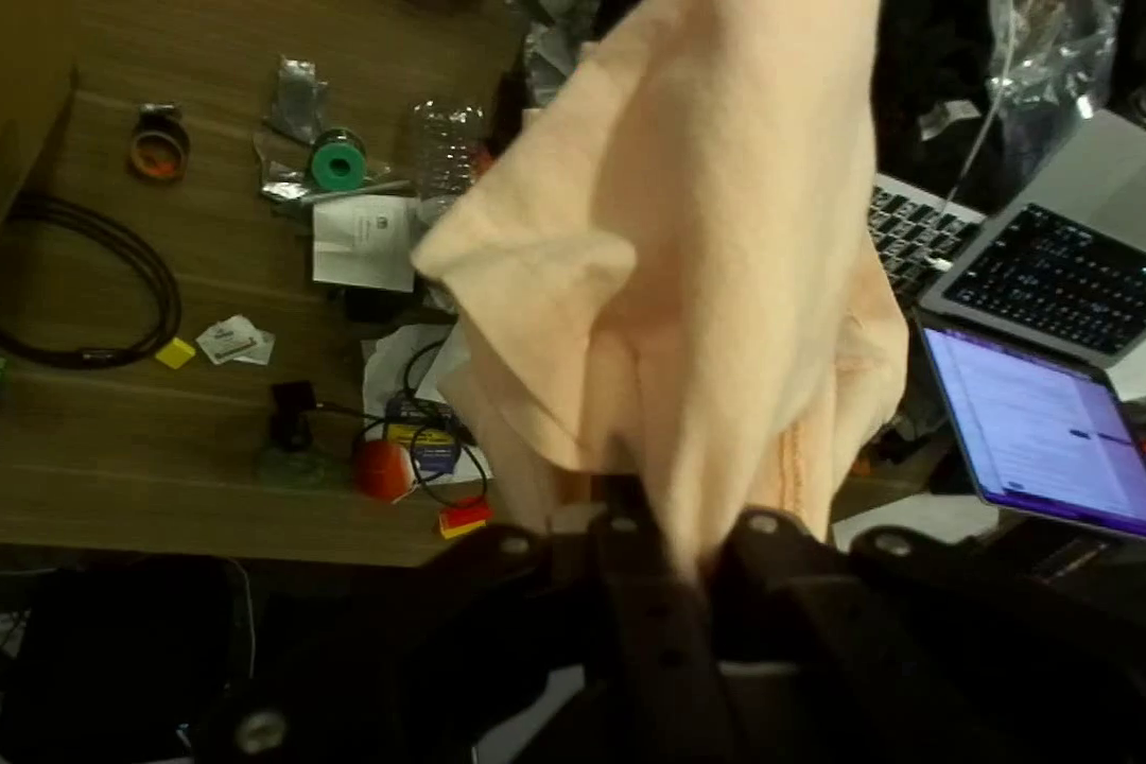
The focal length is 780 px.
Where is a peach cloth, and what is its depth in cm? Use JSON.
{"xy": [738, 212], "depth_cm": 12.1}
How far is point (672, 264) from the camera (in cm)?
13.0
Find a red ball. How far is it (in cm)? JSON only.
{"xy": [382, 469], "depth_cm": 97.9}
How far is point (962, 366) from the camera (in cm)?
79.1
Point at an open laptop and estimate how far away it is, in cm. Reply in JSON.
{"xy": [1046, 414], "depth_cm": 80.4}
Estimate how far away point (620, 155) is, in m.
0.137
